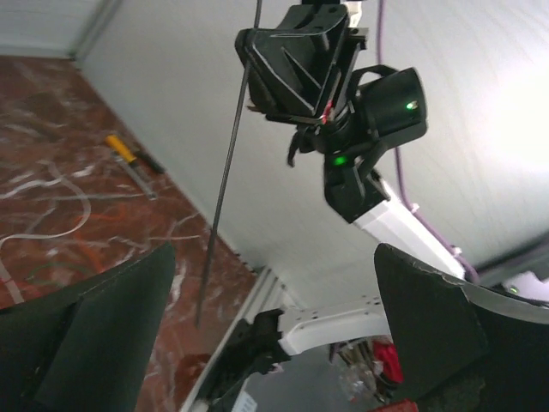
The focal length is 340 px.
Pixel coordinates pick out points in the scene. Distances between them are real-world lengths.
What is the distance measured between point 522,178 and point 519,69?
207mm

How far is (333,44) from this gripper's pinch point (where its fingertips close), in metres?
0.200

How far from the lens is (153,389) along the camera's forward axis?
1.670 ft

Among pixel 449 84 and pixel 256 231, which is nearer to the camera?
pixel 449 84

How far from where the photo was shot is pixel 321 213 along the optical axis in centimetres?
82.2

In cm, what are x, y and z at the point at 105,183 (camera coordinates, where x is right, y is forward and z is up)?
(-33.8, 66.1, 4.7)

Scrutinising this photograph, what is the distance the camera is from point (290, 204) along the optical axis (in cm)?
83.5

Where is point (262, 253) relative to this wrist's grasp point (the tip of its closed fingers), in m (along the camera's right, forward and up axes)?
(-0.030, 0.761, -0.108)

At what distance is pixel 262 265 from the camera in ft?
3.008

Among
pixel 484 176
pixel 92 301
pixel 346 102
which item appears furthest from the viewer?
pixel 484 176

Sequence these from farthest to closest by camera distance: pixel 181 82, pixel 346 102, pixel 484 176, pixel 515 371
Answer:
pixel 181 82 > pixel 484 176 > pixel 346 102 > pixel 515 371

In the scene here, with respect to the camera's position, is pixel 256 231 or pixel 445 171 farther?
pixel 256 231

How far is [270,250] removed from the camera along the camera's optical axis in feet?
2.952

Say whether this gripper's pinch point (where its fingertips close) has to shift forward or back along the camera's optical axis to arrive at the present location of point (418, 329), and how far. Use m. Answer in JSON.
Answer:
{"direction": "back", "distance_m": 0.046}

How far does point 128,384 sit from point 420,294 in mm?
94

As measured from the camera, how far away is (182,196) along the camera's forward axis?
2.672 feet

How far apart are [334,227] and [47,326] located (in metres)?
0.783

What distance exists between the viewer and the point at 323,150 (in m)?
0.373

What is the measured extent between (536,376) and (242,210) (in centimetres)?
82.9

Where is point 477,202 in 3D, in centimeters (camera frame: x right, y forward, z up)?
(41.9, 69.1, 0.8)

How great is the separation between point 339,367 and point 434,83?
72.5cm

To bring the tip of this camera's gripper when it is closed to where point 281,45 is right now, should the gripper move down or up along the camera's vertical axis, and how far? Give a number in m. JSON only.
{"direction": "up", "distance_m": 0.130}

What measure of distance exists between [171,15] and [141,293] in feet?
2.609

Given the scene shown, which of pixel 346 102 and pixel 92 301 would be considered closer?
pixel 92 301

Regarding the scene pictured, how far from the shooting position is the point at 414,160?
69.4 centimetres

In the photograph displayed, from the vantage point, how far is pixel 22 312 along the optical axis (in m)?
0.071

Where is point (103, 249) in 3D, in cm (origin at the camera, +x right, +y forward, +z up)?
(-29.9, 57.9, -7.3)
